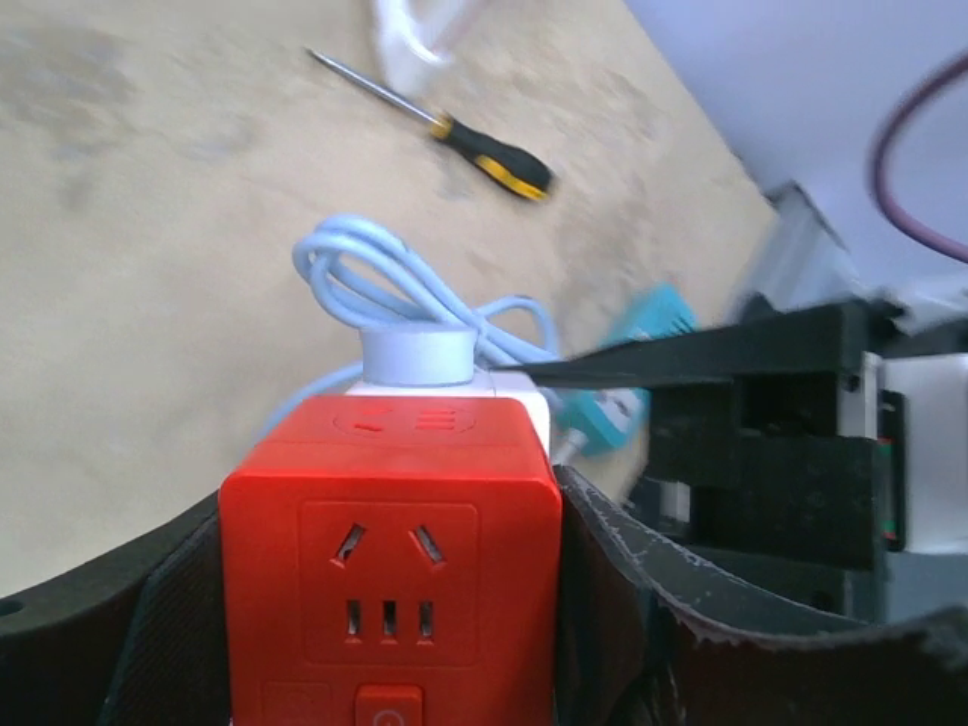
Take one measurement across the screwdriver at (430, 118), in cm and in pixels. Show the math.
Real span ≈ 18.6 cm
Edge pixels: (321, 53), (548, 189)
Apparent span = sqrt((548 - 321)^2 + (189 - 53)^2) = 265 px
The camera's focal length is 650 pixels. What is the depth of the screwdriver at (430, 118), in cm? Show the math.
Distance from the camera = focal length * real span / apparent span = 650 * 18.6 / 265 = 45.6 cm
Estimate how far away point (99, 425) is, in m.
0.312
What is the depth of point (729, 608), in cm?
8.1
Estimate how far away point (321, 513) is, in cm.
10.4
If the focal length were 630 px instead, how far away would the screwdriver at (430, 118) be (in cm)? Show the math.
Distance from the camera = focal length * real span / apparent span = 630 * 18.6 / 265 = 44.2 cm
